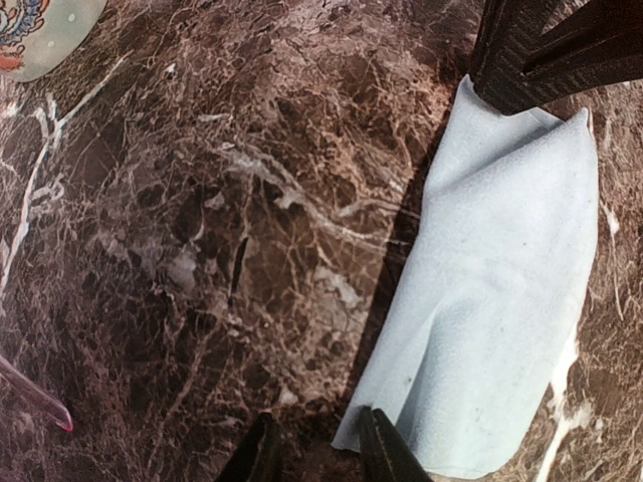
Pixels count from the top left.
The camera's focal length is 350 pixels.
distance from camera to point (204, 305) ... 10 cm
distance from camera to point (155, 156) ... 11 cm
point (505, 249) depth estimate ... 10 cm
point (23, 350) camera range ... 11 cm
